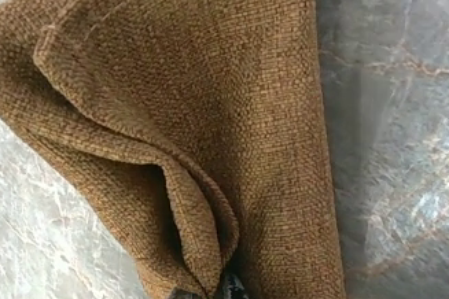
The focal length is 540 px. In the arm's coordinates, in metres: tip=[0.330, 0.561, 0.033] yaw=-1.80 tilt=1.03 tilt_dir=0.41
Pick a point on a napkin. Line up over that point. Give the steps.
Napkin: pixel (191, 98)
Going straight down, the gripper lands at: (246, 276)
Offset right in the image: about 0.003 m
Offset up in the image: about 0.051 m
Image right, in the arm's axes = (cos(yaw), sin(yaw)) = (cos(-1.80), sin(-1.80)) = (-0.227, -0.974)
Image up, in the arm's axes = (-sin(yaw), cos(yaw)) = (0.974, -0.227)
Move = offset right * image right + offset up * image up = 0.003 * (-0.227, -0.974) + 0.051 * (0.974, -0.227) = (0.049, -0.014) m
Target = tip + move = (0.330, 0.561) + (0.049, -0.014) = (0.379, 0.547) m
Distance to move = sqrt(0.049^2 + (-0.014)^2) = 0.051 m
Lined up before moving (within 0.02 m)? 0.051 >= 0.02, so no
